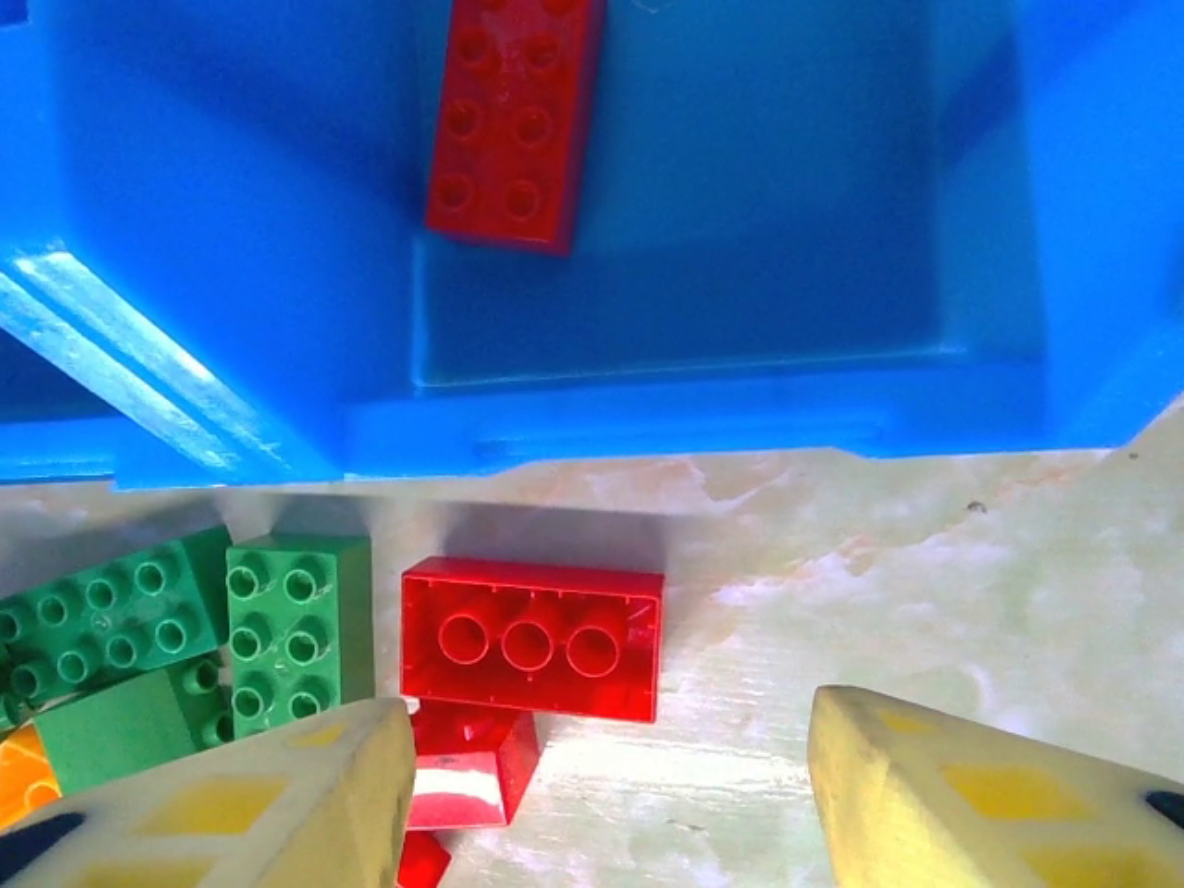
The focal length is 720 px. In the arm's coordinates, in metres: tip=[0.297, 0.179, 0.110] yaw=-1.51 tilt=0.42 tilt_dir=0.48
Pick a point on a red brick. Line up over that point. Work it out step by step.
Red brick: at (531, 639)
Spot straight below the gripper: (675, 563)
Error right in the picture ≈ -0.034 m
Error up in the picture ≈ -0.016 m
Picture right, in the arm's axes = (cos(yaw), sin(yaw)) = (cos(-1.51), sin(-1.51)) = (0.061, -0.998)
Picture up, in the arm's axes = (-sin(yaw), cos(yaw)) = (0.998, 0.061)
Move = error right * picture right + error up * picture up = -0.034 * (0.061, -0.998) + (-0.016) * (0.998, 0.061) = (-0.018, 0.033) m
Target = tip + move = (0.297, 0.179) + (-0.018, 0.033) = (0.279, 0.212) m
Length of the move = sqrt((-0.018)^2 + 0.033^2) = 0.038 m
Lined up already (within 0.02 m)? 0.038 >= 0.02, so no
